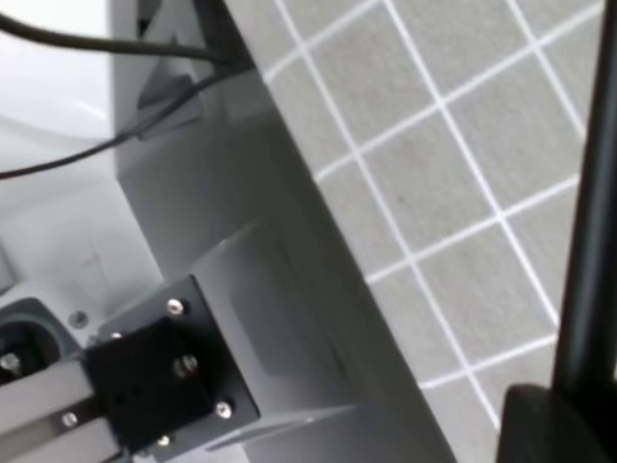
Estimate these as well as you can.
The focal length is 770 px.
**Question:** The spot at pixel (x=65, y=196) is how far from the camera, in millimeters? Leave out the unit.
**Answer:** 519

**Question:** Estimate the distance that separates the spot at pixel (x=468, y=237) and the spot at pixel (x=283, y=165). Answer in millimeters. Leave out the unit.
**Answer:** 318

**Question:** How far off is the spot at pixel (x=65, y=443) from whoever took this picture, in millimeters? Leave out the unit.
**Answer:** 286

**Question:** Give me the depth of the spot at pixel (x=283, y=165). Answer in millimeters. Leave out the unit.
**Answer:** 610

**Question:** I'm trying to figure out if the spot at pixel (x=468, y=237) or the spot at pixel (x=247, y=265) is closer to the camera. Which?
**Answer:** spot at pixel (x=468, y=237)

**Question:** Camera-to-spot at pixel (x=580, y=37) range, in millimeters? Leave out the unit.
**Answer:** 280

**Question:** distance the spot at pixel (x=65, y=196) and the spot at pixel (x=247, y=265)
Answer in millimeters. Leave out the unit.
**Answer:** 153

